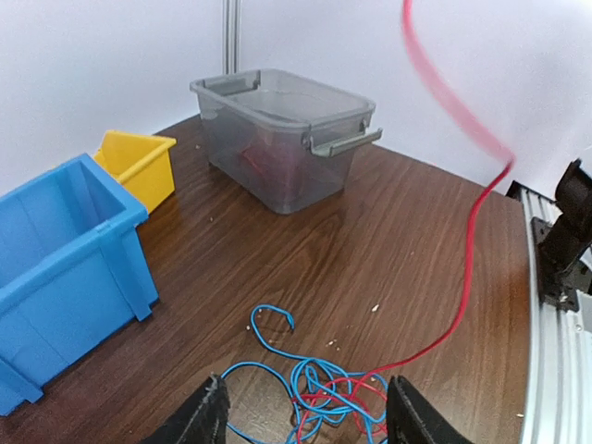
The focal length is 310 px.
Does moving the blue plastic bin at column 77, row 279 to where the grey container at column 284, row 131 is mean moving it farther from the camera or closer to the camera? Return JSON.
=> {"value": "farther"}
Given a maximum fingertip travel of 30 in, is the smaller yellow bin at column 141, row 175 within reach of the gripper? Return JSON.
=> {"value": true}
In the picture, would the blue plastic bin at column 77, row 279 be moved right or left to get to the grey container at column 284, row 131? Return JSON.
=> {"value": "right"}
In the frame, which way do you look from the grey container at column 284, row 131 to find the blue plastic bin at column 77, row 279: down or up? Return JSON.
=> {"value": "down"}
